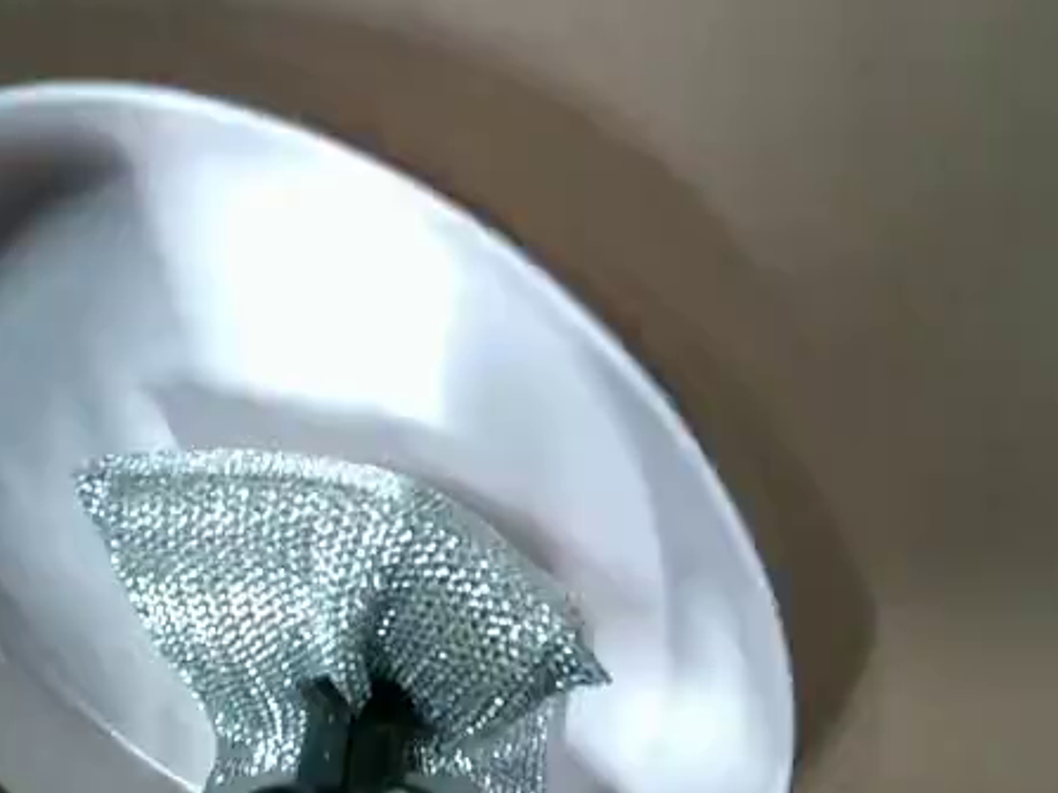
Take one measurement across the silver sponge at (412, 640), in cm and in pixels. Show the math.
True size ≈ 7.9 cm
Opposite edges: (134, 606), (599, 663)
Size in the image = sqrt((599 - 134)^2 + (663 - 606)^2) = 468 px
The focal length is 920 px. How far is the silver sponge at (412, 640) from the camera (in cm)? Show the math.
Distance from the camera = focal length * true size / size in the image = 920 * 7.9 / 468 = 15.5 cm
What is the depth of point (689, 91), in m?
0.10
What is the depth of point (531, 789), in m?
0.16
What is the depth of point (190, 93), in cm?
13.0
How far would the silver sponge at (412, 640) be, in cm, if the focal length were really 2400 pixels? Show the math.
Distance from the camera = focal length * true size / size in the image = 2400 * 7.9 / 468 = 40.5 cm
